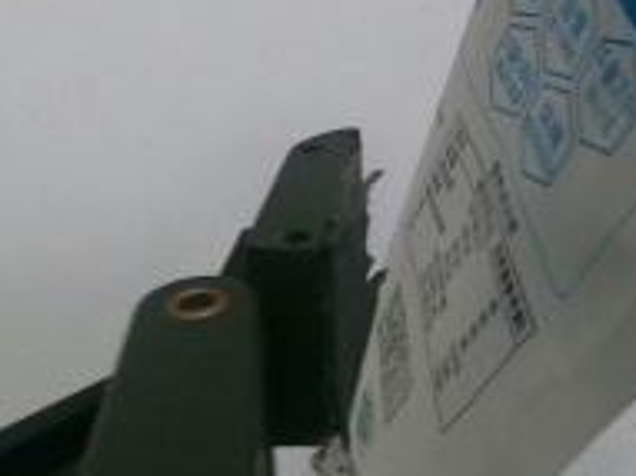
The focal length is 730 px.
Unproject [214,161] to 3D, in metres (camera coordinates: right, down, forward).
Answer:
(-0.035, -0.027, 0.265)

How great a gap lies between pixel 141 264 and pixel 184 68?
101 millimetres

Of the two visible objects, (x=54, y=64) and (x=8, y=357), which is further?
(x=54, y=64)

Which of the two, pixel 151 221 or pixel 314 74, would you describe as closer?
pixel 151 221

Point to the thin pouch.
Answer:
[591,94]

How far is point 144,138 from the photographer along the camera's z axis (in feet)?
0.881

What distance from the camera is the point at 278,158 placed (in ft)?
0.886

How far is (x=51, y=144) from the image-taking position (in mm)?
260

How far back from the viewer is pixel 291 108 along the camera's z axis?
290 mm

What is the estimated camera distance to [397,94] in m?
0.305

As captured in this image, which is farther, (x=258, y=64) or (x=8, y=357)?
(x=258, y=64)

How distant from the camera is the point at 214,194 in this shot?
0.836 ft

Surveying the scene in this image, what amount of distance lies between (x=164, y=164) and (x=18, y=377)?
0.088 m

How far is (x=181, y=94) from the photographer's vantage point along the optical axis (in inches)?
11.27

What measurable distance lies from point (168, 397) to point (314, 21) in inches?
11.39

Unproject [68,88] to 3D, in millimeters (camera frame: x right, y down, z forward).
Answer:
(-90, -56, 281)

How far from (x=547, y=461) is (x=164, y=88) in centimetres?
23.3

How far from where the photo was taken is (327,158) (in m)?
0.108
